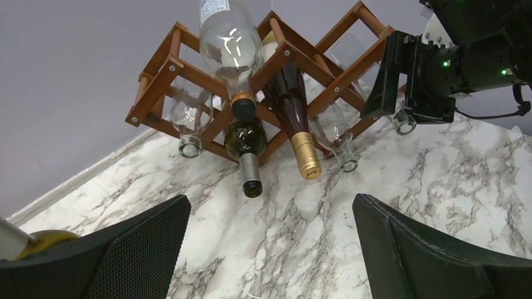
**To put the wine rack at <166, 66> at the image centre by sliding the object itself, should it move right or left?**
right

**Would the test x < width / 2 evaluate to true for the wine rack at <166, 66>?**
yes

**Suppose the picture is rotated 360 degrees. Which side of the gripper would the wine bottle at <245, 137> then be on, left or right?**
left

